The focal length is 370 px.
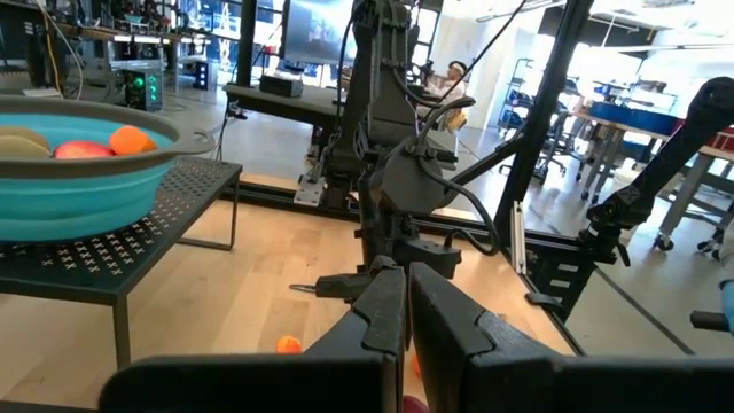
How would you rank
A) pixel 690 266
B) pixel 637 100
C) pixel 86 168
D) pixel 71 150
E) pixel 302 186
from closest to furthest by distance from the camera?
pixel 86 168 < pixel 71 150 < pixel 302 186 < pixel 690 266 < pixel 637 100

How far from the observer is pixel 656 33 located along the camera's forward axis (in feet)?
14.17

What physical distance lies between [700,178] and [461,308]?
4.69 meters

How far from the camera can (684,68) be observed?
13.396ft

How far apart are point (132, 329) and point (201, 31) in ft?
16.37

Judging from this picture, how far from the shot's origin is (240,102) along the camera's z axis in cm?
121.2

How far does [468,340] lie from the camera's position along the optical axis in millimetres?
63

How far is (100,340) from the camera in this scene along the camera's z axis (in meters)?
0.37

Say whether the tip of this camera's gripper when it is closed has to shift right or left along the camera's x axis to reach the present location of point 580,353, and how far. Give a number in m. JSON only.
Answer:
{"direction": "right", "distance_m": 0.281}

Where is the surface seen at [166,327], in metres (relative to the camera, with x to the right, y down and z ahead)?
(-0.224, 0.129, 0.406)

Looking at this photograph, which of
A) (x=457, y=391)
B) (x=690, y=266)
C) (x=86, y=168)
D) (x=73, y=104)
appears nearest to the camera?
(x=457, y=391)

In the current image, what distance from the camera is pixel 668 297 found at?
2.62 meters

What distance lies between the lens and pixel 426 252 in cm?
38.8

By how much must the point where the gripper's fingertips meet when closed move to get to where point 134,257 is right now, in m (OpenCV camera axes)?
(-0.193, 0.018, 0.177)

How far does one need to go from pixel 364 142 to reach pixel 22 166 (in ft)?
0.96

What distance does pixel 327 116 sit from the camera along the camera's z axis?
1141mm

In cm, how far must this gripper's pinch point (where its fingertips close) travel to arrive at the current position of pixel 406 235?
30.9

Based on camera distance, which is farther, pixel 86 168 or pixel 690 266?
pixel 690 266

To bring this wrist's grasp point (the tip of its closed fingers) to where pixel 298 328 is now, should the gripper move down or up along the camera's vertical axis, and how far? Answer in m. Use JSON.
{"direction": "down", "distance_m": 0.123}

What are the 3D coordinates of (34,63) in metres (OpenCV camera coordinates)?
(-3.324, -1.456, 3.648)

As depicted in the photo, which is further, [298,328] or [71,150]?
[298,328]

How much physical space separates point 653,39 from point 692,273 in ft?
9.48

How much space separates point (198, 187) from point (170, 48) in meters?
5.22

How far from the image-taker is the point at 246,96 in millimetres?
1196

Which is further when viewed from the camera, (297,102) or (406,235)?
(297,102)

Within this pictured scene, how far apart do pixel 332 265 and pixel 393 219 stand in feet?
0.71

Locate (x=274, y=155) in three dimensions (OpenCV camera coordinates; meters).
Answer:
(-0.861, -0.496, 3.351)
